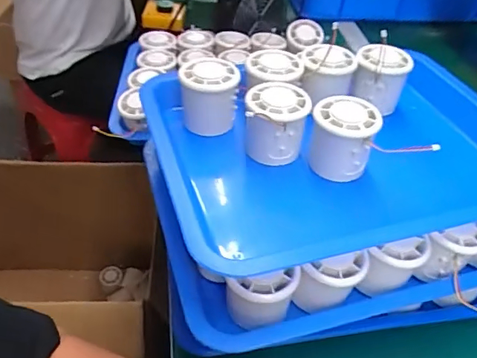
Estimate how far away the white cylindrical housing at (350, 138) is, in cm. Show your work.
Edge pixels: (345, 95), (345, 182)
Actual size ≈ 7.7 cm
Size in pixels = 182 - 95 = 87 px
Focal length ≈ 470 px
Distance = focal length * actual size / size in pixels = 470 * 7.7 / 87 = 41.6 cm
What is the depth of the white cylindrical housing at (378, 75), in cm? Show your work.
Edge pixels: (409, 54), (382, 115)
Actual size ≈ 7.1 cm
Size in pixels = sqrt((409 - 382)^2 + (115 - 54)^2) = 67 px
Distance = focal length * actual size / size in pixels = 470 * 7.1 / 67 = 49.8 cm
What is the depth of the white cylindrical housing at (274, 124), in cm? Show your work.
Edge pixels: (278, 82), (278, 166)
Actual size ≈ 7.7 cm
Size in pixels = 166 - 82 = 84 px
Distance = focal length * actual size / size in pixels = 470 * 7.7 / 84 = 43.1 cm
